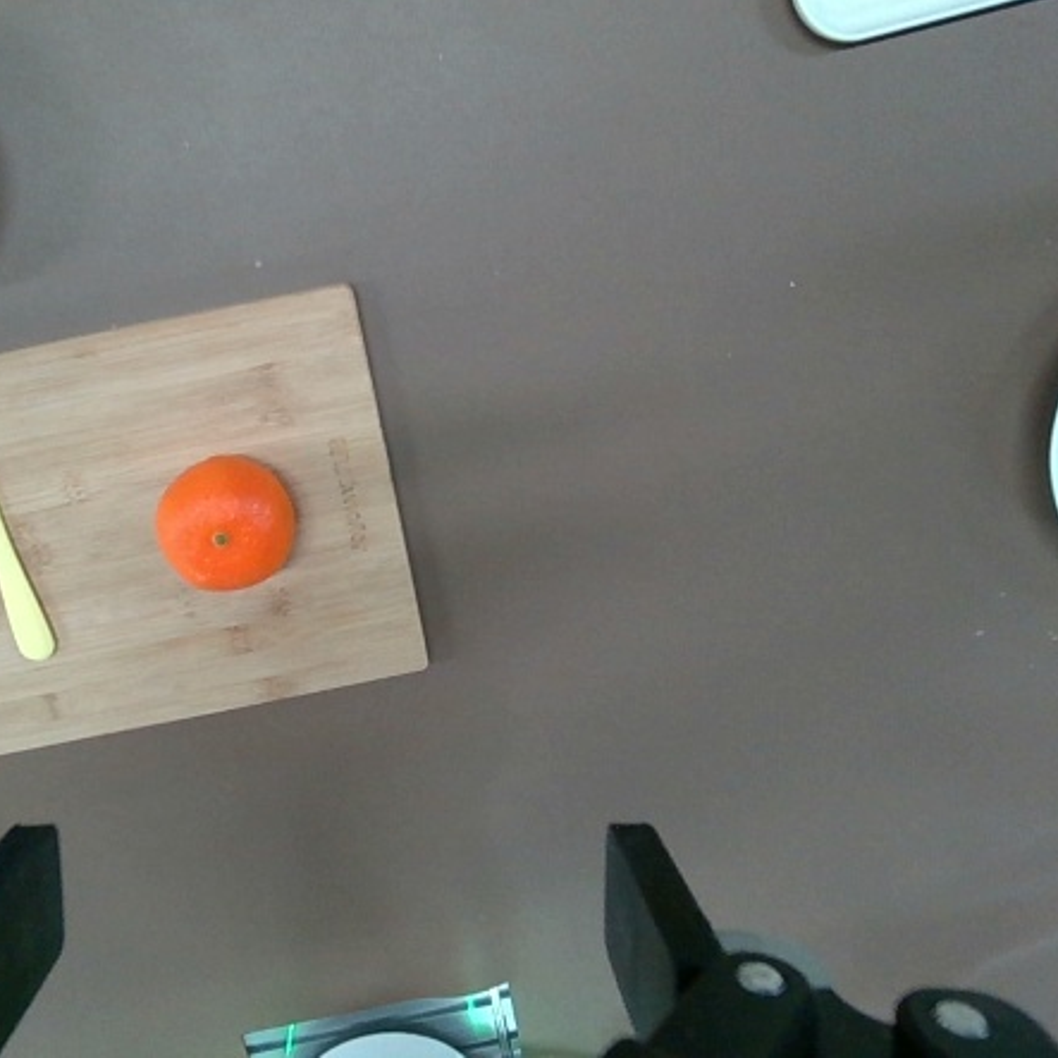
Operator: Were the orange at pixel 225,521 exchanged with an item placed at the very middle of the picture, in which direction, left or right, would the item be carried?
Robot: left
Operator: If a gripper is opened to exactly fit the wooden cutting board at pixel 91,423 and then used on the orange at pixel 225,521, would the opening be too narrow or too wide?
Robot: too wide
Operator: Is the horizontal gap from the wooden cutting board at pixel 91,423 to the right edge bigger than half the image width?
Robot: yes
